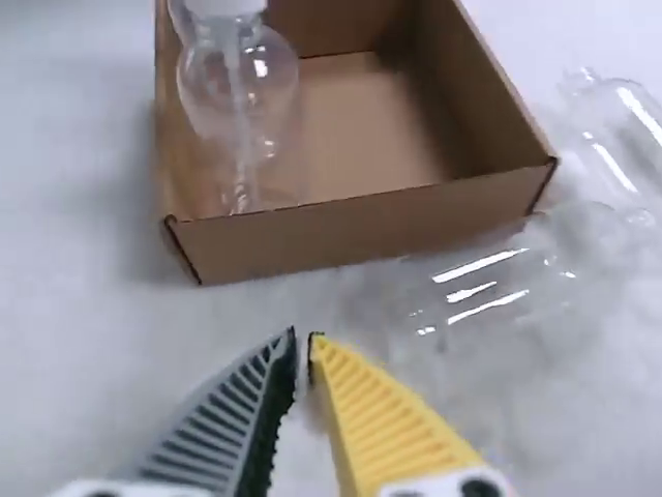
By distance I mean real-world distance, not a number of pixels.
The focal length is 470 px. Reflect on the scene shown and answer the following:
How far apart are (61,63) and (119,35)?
0.045 m

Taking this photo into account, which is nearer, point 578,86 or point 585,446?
point 585,446

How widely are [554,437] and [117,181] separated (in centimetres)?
24.9

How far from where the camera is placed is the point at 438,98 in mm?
295

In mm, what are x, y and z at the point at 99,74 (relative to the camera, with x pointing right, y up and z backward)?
(-159, 121, -321)

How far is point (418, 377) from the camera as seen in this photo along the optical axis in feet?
0.649

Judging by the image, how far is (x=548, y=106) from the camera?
11.05 inches

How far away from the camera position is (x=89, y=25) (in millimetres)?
349

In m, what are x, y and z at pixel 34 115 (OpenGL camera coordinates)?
(-0.192, 0.087, -0.301)

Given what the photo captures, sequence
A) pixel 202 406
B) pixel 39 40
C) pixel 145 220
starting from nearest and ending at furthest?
pixel 202 406 < pixel 145 220 < pixel 39 40

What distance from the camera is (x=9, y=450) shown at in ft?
0.597

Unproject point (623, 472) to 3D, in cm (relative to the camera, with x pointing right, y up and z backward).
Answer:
(11.1, -8.5, -17.8)

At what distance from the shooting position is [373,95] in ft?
0.980

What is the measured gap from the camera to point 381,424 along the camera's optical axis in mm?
95

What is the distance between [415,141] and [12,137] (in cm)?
24.9

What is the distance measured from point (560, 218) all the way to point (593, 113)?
0.084m

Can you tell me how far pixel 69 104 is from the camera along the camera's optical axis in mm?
306

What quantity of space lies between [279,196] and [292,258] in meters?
0.048

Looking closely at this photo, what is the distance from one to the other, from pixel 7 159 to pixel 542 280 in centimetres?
30.8

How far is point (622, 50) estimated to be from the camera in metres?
0.310

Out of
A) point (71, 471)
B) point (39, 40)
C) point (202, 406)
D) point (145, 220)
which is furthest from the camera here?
point (39, 40)

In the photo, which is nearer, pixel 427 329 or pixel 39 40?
pixel 427 329

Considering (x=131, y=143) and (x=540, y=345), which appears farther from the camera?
(x=131, y=143)
